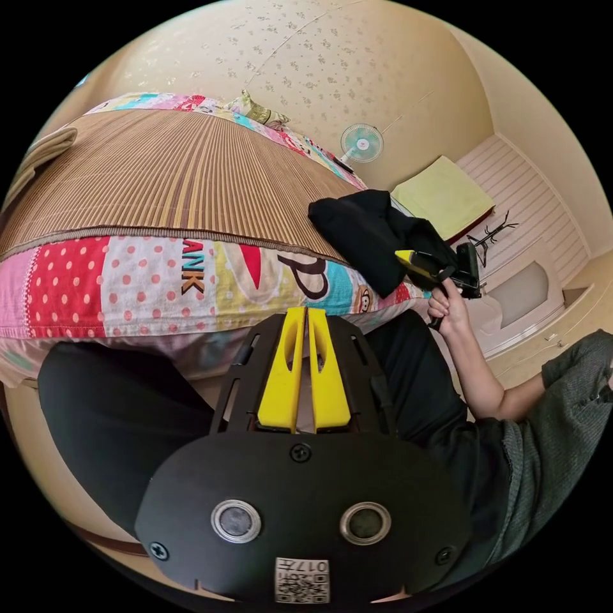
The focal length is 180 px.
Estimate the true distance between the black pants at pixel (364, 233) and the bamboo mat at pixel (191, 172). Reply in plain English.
About 0.351 m apart.
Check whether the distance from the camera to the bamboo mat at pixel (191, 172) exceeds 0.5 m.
no
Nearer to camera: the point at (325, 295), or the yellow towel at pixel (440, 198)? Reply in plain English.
The point at (325, 295) is in front.
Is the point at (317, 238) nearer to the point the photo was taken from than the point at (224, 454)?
no
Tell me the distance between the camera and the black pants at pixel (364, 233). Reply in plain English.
The camera is 0.329 m from the black pants at pixel (364, 233).
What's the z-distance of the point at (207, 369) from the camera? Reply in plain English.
About 0.265 m from the camera.
